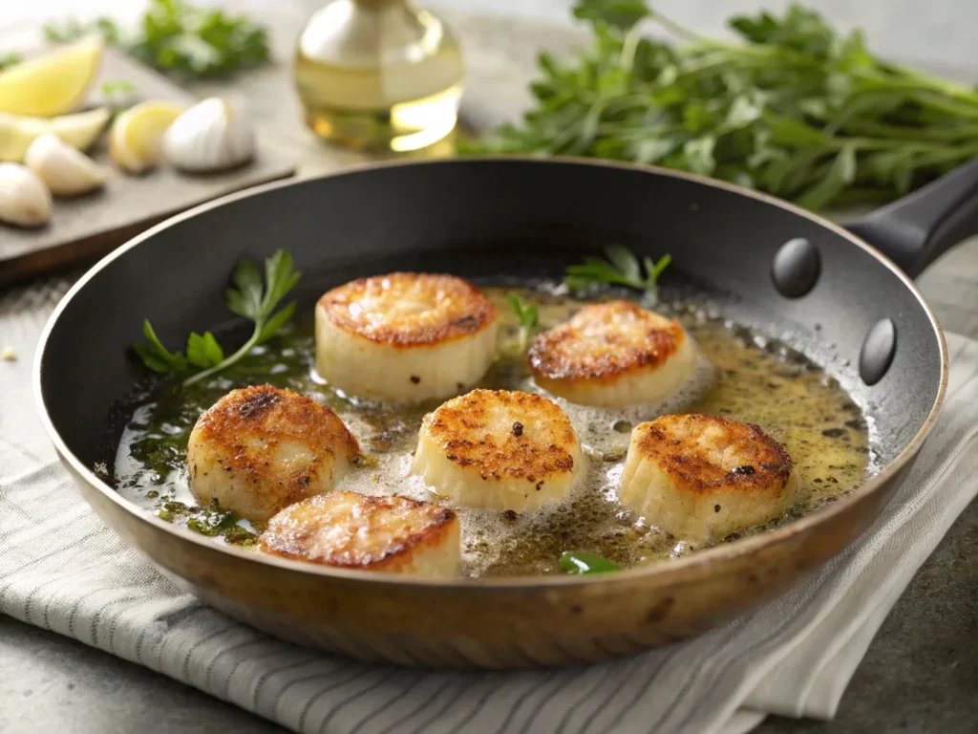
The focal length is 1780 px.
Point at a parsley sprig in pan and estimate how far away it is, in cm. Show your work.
Pixel: (241, 304)
Opposite edges: (155, 371), (299, 273)
Span in the image = sqrt((299 - 155)**2 + (371 - 273)**2) = 174 px
Physical span ~ 5.1 cm
Distance = focal length * physical span / span in the image = 1780 * 5.1 / 174 = 52.2 cm
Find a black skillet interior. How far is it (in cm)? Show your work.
Pixel: (493, 248)
Opposite edges: (69, 303), (890, 269)
Span in the image = sqrt((890 - 69)**2 + (303 - 269)**2) = 822 px
Physical span ~ 25.1 cm
Distance = focal length * physical span / span in the image = 1780 * 25.1 / 822 = 54.4 cm
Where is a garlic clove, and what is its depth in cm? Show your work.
Pixel: (209, 138)
Opposite edges: (163, 146), (253, 130)
Span in the image = sqrt((253 - 163)**2 + (146 - 130)**2) = 91 px
Physical span ~ 3.2 cm
Distance = focal length * physical span / span in the image = 1780 * 3.2 / 91 = 62.6 cm
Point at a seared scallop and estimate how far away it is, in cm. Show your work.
Pixel: (368, 534)
Opposite edges: (268, 527), (459, 540)
Span in the image = sqrt((459 - 268)**2 + (540 - 527)**2) = 191 px
Physical span ~ 4.5 cm
Distance = focal length * physical span / span in the image = 1780 * 4.5 / 191 = 41.9 cm
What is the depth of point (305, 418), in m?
0.457
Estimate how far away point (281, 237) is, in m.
0.543
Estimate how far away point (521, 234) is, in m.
0.570
